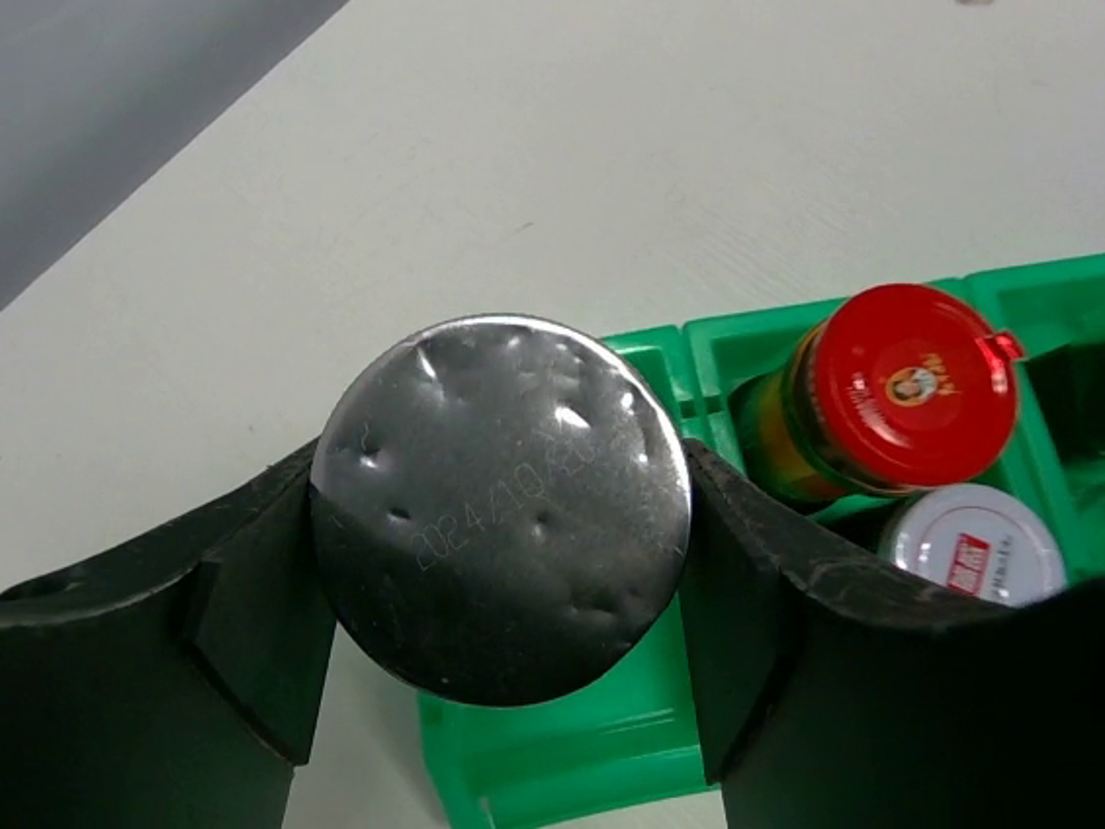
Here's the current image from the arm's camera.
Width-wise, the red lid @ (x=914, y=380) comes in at 6.4 cm.
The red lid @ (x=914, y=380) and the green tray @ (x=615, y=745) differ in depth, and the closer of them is the red lid.
